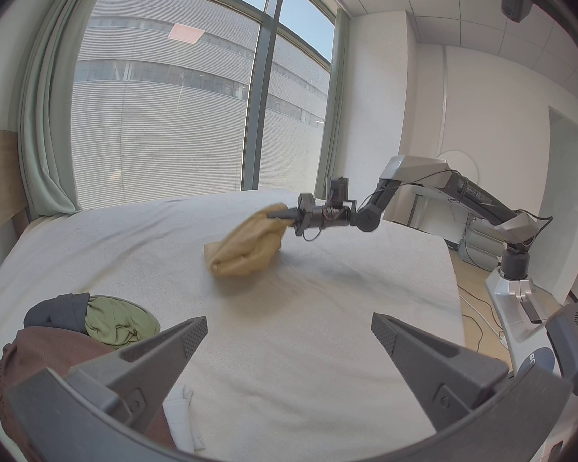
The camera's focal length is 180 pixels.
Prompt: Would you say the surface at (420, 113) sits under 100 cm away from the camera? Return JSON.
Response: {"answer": false}

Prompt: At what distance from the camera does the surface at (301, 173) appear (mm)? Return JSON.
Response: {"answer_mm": 1997}

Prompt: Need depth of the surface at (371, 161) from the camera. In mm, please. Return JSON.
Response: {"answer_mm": 1799}

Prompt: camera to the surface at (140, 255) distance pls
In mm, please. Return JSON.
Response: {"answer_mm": 395}

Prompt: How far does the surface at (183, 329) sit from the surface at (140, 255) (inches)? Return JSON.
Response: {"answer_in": 19.0}

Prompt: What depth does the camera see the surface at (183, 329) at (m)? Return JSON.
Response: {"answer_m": 0.071}

